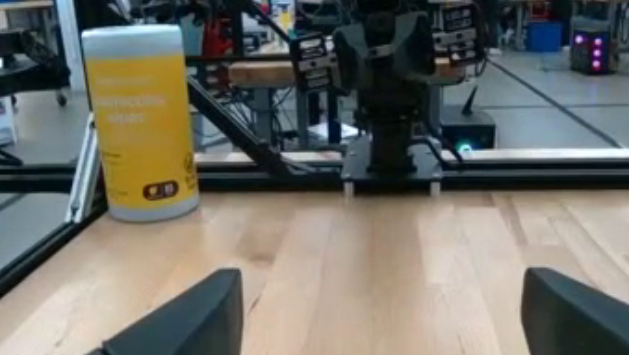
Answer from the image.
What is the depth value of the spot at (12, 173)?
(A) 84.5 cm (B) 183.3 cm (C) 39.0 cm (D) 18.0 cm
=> A
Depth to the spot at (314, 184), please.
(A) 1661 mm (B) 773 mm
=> B
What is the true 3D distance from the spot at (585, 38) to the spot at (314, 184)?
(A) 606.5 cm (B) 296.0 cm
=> A
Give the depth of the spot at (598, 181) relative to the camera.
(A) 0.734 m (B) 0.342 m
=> A
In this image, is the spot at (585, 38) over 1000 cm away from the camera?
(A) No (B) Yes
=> A
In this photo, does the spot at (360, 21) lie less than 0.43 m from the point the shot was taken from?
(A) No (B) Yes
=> A
